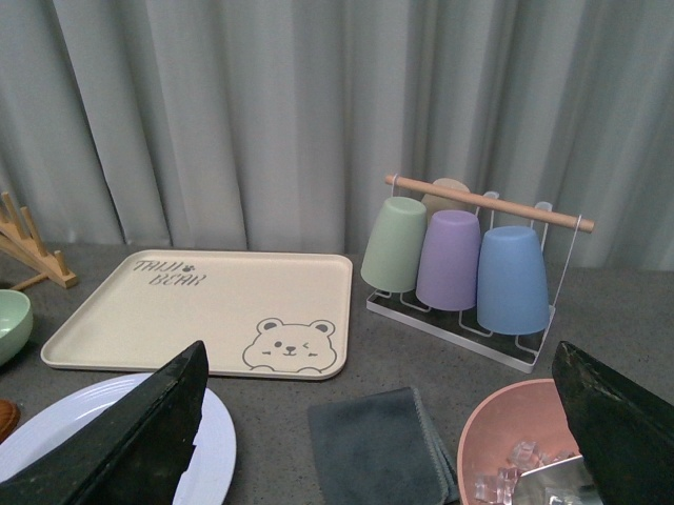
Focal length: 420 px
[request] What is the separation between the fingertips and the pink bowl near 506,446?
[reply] Around 13.1in
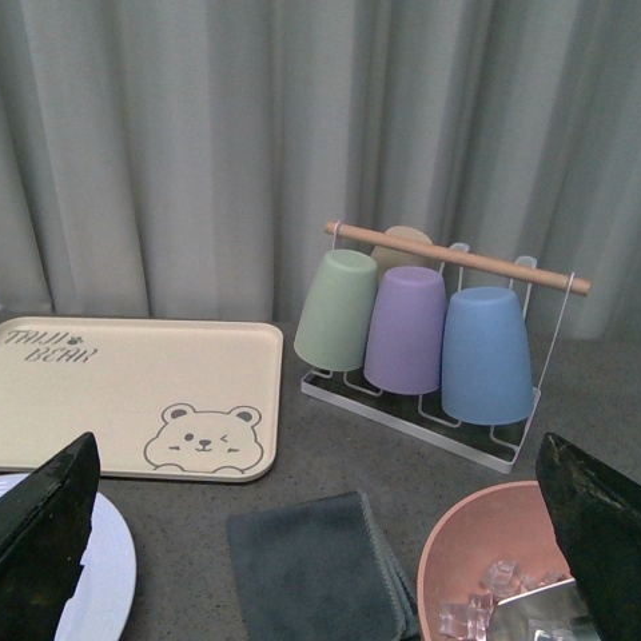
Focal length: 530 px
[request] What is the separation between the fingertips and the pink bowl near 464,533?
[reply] Around 11.8in
